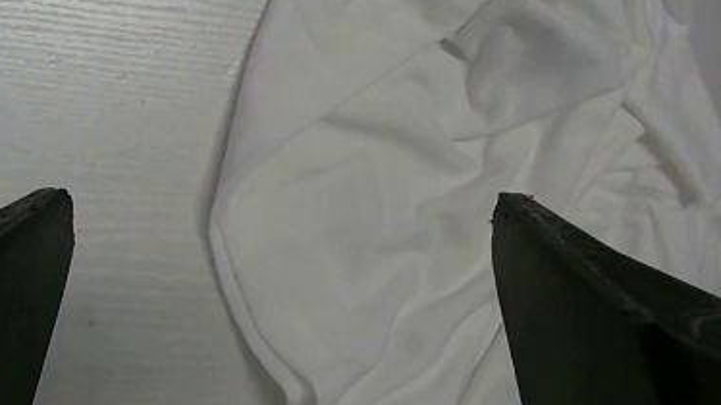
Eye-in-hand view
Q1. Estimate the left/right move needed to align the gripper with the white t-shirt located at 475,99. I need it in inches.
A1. That's 3.2 inches right.

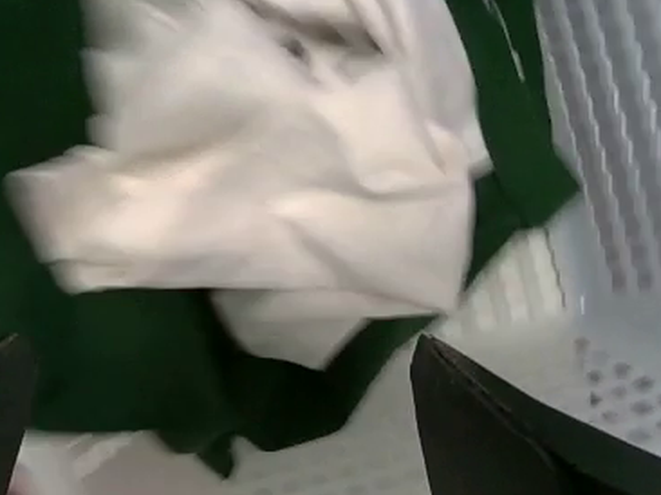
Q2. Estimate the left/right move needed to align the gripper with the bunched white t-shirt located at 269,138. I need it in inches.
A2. That's 0.4 inches right.

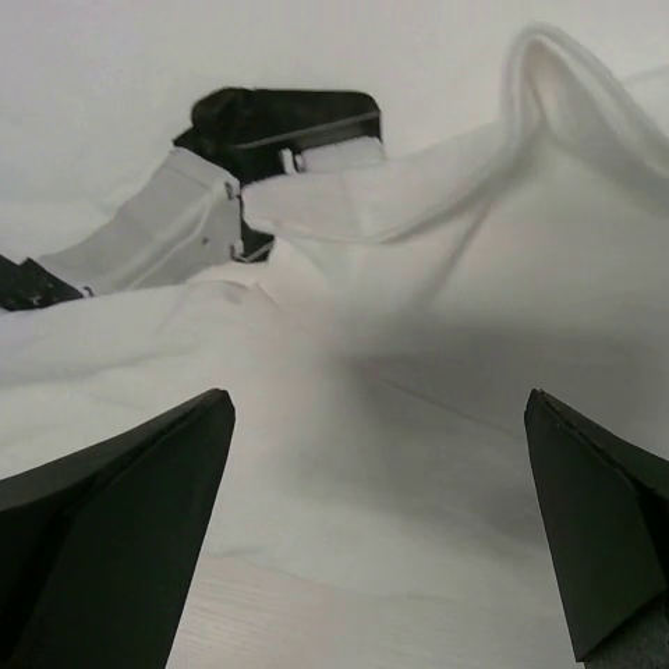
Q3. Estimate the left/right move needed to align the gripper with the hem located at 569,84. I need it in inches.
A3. That's 2.2 inches right.

